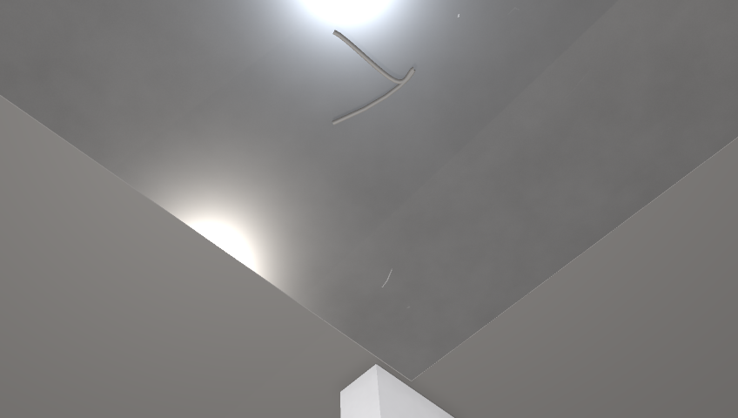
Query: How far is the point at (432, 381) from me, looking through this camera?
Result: Roughly 174.1 cm.
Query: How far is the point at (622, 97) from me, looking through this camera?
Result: Roughly 37.9 cm.
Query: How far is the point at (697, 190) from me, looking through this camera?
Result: Roughly 144.2 cm.
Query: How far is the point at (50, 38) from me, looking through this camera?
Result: Roughly 34.0 cm.
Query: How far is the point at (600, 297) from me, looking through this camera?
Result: Roughly 160.6 cm.
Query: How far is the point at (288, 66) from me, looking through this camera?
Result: Roughly 35.6 cm.
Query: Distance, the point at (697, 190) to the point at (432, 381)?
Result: Roughly 96.1 cm.
